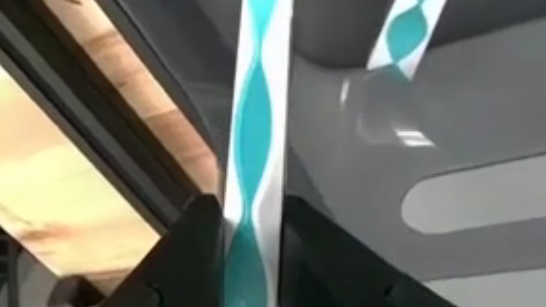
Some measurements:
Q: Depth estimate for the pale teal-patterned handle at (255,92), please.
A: About 91 mm.
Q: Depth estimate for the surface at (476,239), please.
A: About 272 mm.
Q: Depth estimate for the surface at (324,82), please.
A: About 222 mm.
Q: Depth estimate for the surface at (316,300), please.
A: About 82 mm.
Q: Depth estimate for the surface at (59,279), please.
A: About 368 mm.
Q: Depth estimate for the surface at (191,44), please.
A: About 212 mm.
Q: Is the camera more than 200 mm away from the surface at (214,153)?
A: Yep.
